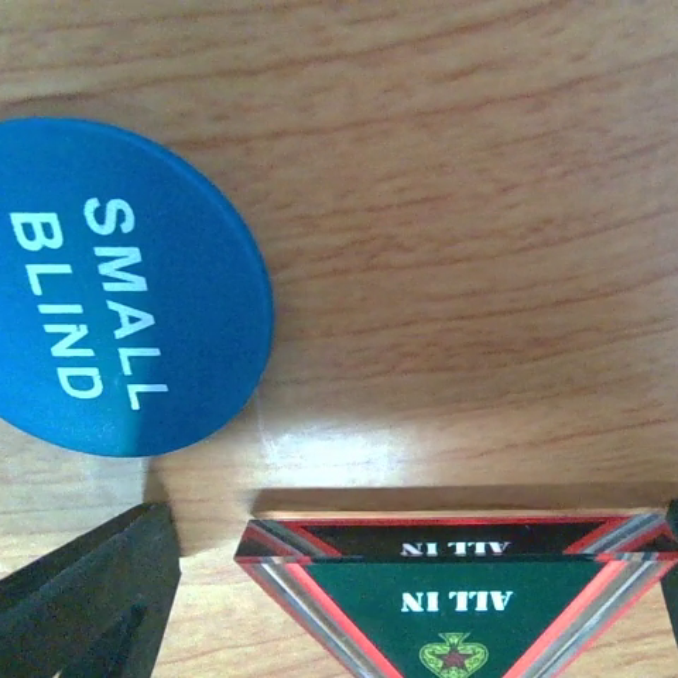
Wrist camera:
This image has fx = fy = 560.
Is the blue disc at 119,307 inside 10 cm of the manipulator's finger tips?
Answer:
Yep.
